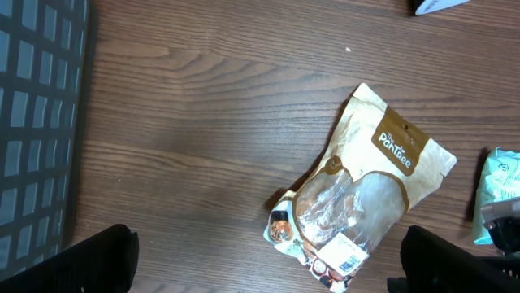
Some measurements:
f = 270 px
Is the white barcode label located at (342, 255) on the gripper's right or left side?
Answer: Right.
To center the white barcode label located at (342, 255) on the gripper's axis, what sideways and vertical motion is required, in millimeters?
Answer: 93 mm right, then 175 mm down.
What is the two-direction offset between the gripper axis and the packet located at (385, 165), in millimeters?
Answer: 144 mm right, then 83 mm down.
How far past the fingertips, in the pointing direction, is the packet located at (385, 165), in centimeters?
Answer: 19.8 cm.
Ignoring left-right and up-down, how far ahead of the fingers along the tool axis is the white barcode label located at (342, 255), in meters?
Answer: 0.149 m.
